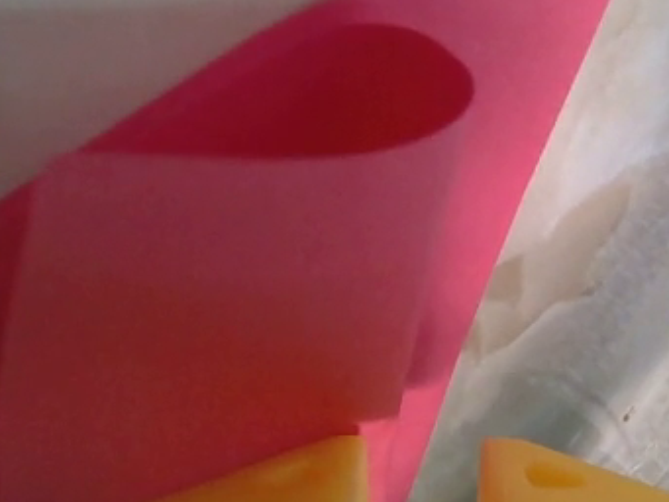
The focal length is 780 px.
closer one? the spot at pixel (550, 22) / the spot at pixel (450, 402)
the spot at pixel (550, 22)

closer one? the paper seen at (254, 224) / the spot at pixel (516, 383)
the paper seen at (254, 224)

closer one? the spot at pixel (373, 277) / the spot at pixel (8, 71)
the spot at pixel (8, 71)

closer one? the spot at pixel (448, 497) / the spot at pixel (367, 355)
the spot at pixel (367, 355)

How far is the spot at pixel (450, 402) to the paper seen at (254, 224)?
approximately 6.8 centimetres

